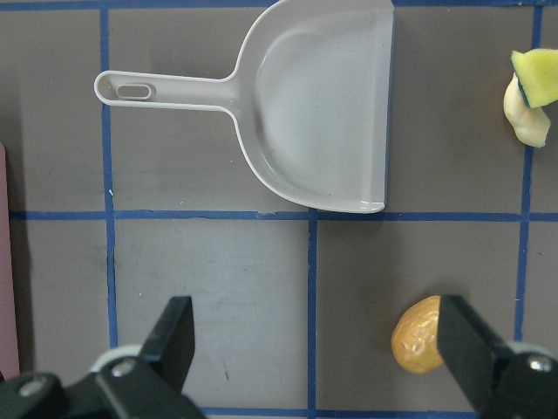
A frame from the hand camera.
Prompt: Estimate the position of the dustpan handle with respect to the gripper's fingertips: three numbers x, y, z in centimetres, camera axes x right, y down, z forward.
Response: -17.1, -15.2, 22.5

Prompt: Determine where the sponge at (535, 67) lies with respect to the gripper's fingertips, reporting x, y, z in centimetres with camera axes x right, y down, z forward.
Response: 23.2, -17.5, 23.7

